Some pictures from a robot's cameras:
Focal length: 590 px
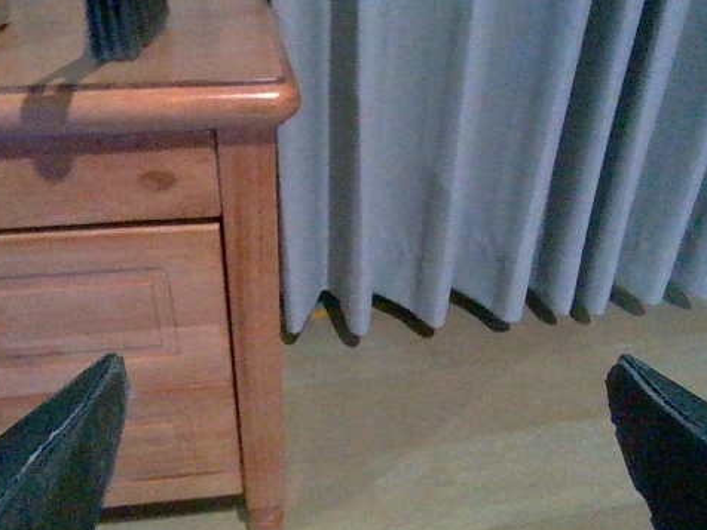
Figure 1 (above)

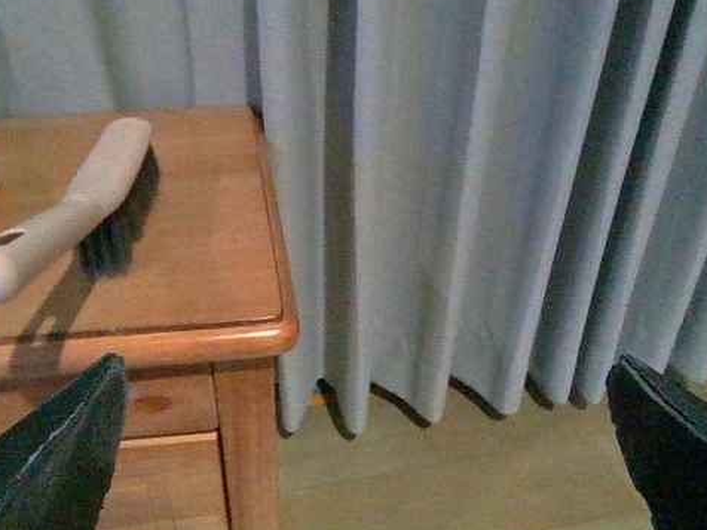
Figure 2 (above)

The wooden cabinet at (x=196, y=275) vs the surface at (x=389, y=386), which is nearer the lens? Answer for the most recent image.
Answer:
the wooden cabinet at (x=196, y=275)
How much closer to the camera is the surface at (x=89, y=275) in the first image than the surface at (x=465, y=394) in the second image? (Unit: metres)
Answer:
0.662 metres
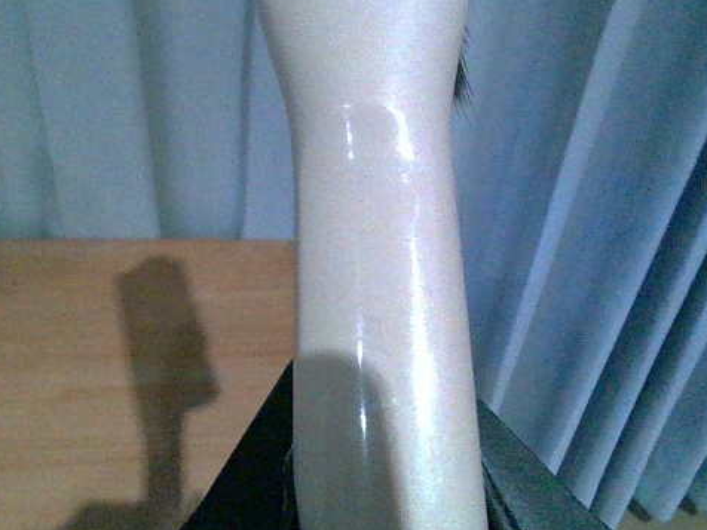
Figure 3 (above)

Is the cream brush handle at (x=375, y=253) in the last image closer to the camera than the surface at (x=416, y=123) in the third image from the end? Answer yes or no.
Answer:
yes
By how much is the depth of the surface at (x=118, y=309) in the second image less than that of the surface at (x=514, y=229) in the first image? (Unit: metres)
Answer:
0.489 metres
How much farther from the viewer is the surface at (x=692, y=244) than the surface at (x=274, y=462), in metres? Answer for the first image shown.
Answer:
0.440 metres
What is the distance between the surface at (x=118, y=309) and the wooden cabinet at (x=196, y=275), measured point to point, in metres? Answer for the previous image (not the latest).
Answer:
0.056 metres
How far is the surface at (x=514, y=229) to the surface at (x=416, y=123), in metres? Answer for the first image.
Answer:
0.212 metres
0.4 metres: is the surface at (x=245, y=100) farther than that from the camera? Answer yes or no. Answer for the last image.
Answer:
yes
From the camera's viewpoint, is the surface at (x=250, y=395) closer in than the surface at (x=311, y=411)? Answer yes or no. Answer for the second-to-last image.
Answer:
yes
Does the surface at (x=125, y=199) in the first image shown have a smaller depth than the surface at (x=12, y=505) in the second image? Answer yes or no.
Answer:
no
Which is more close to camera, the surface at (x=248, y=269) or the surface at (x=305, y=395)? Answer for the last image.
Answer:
the surface at (x=305, y=395)
